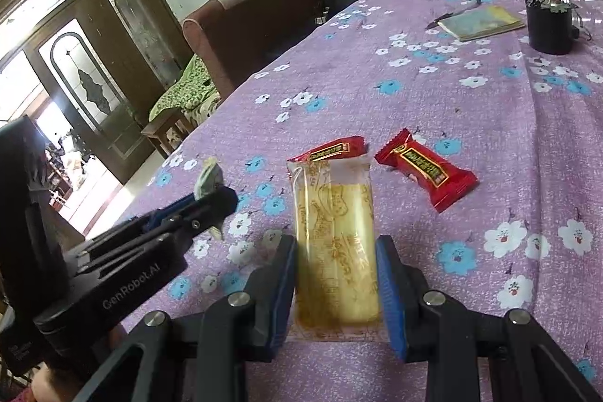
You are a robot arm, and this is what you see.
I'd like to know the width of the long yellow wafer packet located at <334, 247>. approximately 0.033 meters
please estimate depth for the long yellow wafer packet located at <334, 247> approximately 0.118 meters
